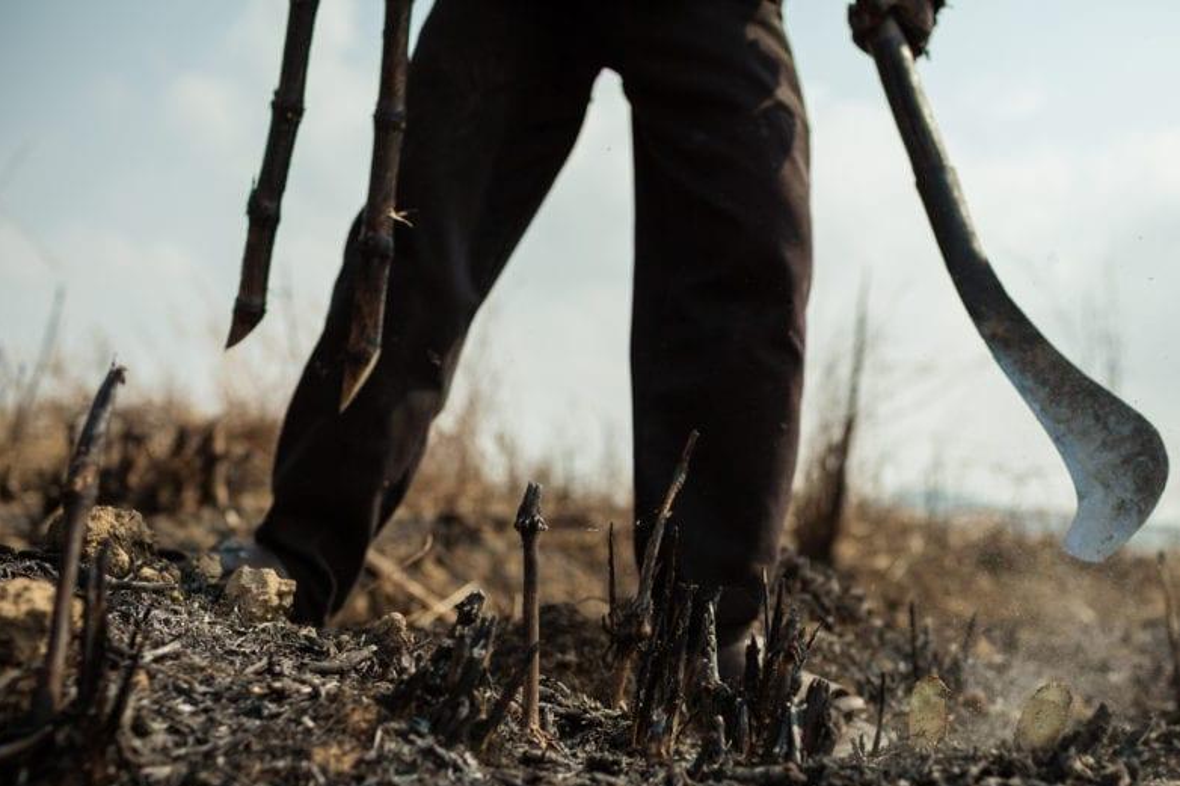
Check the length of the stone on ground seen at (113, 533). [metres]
Approximately 0.12 meters.
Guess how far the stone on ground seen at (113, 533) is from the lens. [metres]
Approximately 1.91 meters.
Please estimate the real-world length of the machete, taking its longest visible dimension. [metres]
Approximately 0.70 meters.
